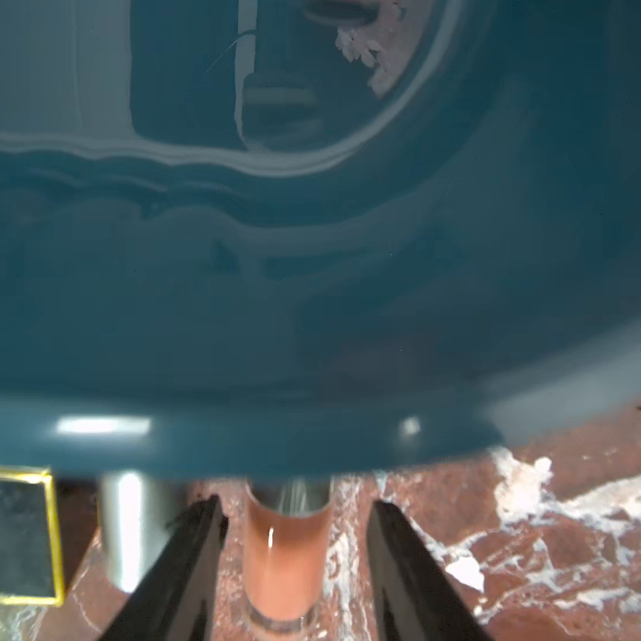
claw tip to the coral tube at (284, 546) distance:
0.007 m.
